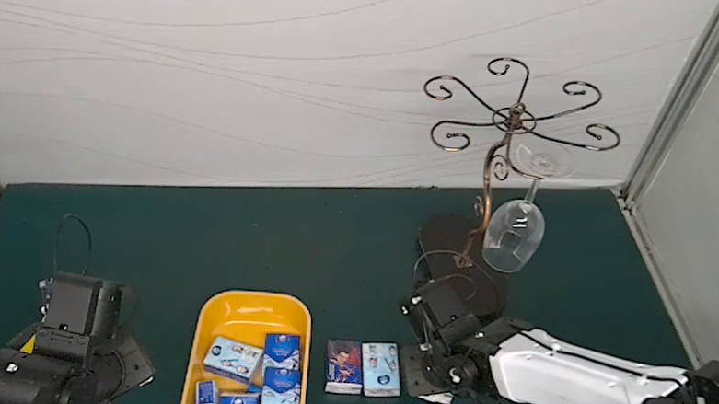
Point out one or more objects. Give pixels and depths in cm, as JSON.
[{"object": "black metal glass stand", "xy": [451, 248], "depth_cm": 111.5}, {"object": "clear wine glass", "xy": [514, 236], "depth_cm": 90.7}]
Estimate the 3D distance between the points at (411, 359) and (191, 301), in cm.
34.3
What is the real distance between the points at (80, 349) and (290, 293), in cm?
47.3
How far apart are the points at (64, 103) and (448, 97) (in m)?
0.64
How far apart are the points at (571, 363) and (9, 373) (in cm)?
47.8
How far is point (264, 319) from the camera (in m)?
1.03
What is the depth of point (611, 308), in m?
1.08
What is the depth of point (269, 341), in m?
1.01
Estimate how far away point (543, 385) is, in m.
0.61
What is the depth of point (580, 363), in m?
0.59
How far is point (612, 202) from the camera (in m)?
1.24
